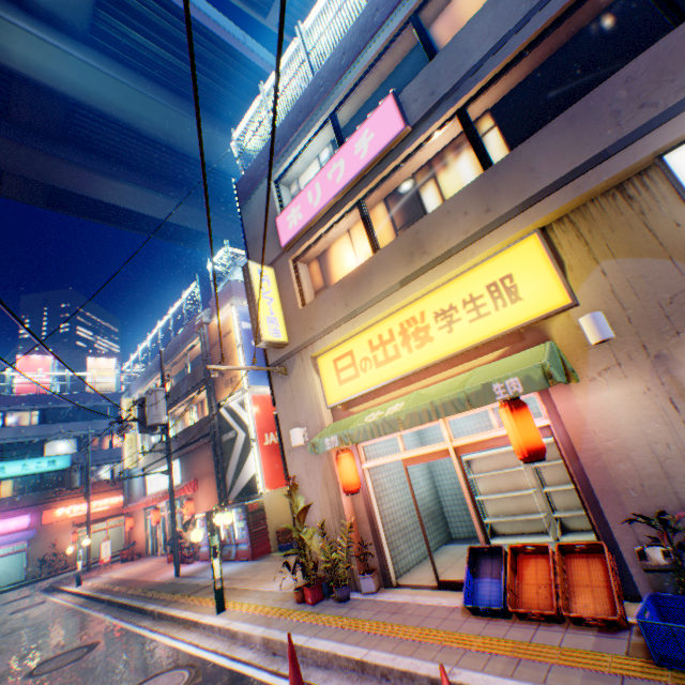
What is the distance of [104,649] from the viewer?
27.8 ft

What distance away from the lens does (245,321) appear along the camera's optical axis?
684 inches

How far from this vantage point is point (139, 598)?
1177 cm

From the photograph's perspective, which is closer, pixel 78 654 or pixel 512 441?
pixel 512 441

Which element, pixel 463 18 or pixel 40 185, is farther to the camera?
pixel 40 185

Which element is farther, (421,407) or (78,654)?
(78,654)

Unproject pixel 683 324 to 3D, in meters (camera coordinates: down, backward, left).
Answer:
(-0.23, -4.41, -4.39)

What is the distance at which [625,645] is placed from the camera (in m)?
3.78

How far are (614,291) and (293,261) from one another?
7.52 meters

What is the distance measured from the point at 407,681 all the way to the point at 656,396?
16.1 feet

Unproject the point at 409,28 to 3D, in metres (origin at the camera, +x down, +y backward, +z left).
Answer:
(-7.22, -7.87, -1.54)

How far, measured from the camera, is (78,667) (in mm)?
7766

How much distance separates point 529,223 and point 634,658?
5571 millimetres

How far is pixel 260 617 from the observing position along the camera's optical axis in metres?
7.34

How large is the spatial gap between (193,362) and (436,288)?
65.7ft

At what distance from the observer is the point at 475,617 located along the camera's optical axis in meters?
5.15

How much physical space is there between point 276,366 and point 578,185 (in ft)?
25.9

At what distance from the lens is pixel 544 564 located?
512cm

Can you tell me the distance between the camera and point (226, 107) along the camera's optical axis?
22.5m

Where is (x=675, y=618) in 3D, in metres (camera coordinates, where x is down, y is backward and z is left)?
(3.01, -3.75, -3.65)

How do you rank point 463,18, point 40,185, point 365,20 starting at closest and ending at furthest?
point 463,18, point 365,20, point 40,185

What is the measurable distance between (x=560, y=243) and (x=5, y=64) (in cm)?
2572

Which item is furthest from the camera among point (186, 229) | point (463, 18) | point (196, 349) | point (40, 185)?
point (186, 229)
